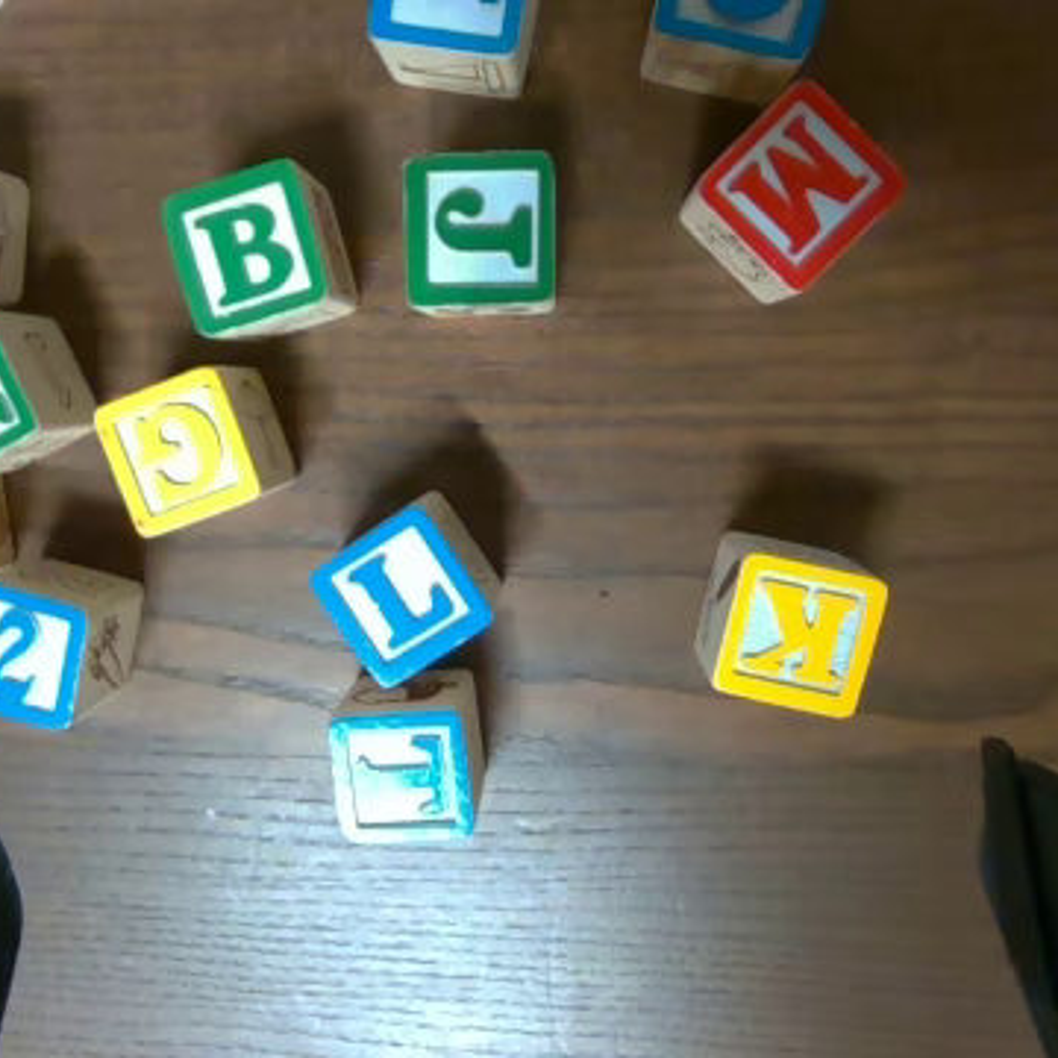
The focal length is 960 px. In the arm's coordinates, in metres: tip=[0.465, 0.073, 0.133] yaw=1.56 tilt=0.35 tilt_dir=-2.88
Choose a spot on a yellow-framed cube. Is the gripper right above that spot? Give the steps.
Yellow-framed cube: pixel (195, 442)
Where the gripper would land: (521, 615)
Gap right in the picture ≈ -0.068 m
Gap up in the picture ≈ 0.041 m
Picture right, in the arm's axes = (cos(yaw), sin(yaw)) = (cos(1.56), sin(1.56)) = (0.011, 1.000)
Picture up, in the arm's axes = (-sin(yaw), cos(yaw)) = (-1.000, 0.011)
Move = gap right × picture right + gap up × picture up = -0.068 × (0.011, 1.000) + 0.041 × (-1.000, 0.011) = (-0.042, -0.068) m
Target = tip + move = (0.465, 0.073) + (-0.042, -0.068) = (0.423, 0.005) m
Length of the move = √((-0.042)² + (-0.068)²) = 0.080 m
Lined up (within 0.02 m)? 0.080 ≥ 0.02, so no
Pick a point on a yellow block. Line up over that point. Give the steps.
Yellow block: pixel (809, 606)
Where the gripper would land: (521, 615)
Gap right in the picture ≈ 0.060 m
Gap up in the picture ≈ 0.009 m
Picture right, in the arm's axes = (cos(yaw), sin(yaw)) = (cos(1.56), sin(1.56)) = (0.011, 1.000)
Picture up, in the arm's axes = (-sin(yaw), cos(yaw)) = (-1.000, 0.011)
Move = gap right × picture right + gap up × picture up = 0.060 × (0.011, 1.000) + 0.009 × (-1.000, 0.011) = (-0.008, 0.060) m
Target = tip + move = (0.465, 0.073) + (-0.008, 0.060) = (0.457, 0.133) m
Length of the move = √((-0.008)² + 0.060²) = 0.061 m
Lined up already (within 0.02 m)? 0.061 ≥ 0.02, so no
